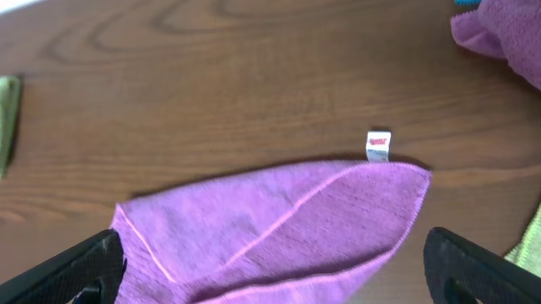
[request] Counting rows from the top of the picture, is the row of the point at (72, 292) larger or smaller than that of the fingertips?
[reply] larger
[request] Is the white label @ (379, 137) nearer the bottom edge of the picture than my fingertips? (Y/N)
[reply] N
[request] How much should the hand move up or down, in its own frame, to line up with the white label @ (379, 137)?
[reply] 5.1 centimeters down
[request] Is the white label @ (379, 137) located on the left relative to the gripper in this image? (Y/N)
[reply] N
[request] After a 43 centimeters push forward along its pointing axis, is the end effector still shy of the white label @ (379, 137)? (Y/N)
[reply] N
